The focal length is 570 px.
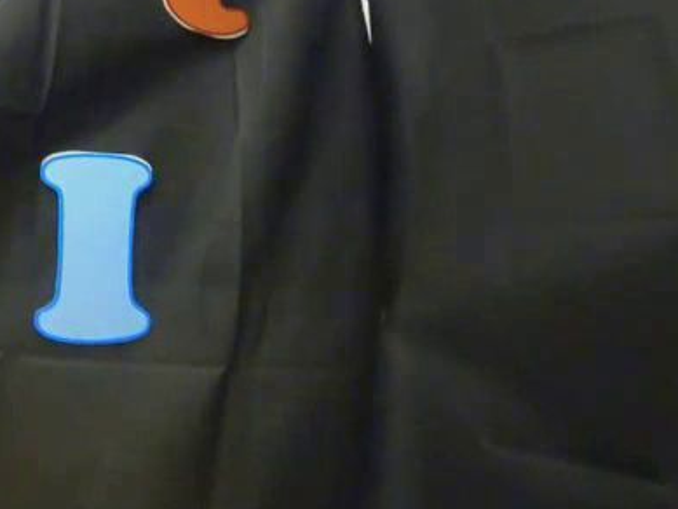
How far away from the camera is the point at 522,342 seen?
2.570 feet

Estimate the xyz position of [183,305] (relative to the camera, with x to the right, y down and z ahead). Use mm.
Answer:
(-202, 75, 726)

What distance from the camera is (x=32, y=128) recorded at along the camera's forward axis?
0.65 metres

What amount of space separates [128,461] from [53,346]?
0.20m

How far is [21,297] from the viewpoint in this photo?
1.987 feet

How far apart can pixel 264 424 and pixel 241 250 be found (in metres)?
0.27

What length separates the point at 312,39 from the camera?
37.51 inches

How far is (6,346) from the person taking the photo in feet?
1.92

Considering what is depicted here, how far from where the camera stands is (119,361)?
0.66 meters

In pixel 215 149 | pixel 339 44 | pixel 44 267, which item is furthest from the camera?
pixel 339 44

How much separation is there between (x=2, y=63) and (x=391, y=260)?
66.3cm

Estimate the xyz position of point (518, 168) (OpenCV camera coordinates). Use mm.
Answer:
(287, -152, 847)

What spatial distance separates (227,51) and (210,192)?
28.0 cm

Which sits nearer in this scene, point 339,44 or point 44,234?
point 44,234

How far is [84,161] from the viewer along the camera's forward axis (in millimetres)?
682

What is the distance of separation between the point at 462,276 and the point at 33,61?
0.69 m

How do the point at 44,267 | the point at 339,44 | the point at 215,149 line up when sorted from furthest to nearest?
1. the point at 339,44
2. the point at 215,149
3. the point at 44,267

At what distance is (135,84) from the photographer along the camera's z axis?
0.75 metres

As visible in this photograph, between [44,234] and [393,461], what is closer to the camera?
[44,234]

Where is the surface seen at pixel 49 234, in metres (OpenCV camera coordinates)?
(-0.348, -0.036, 0.639)

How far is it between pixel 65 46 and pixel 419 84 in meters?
0.58

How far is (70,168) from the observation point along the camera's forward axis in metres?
0.67
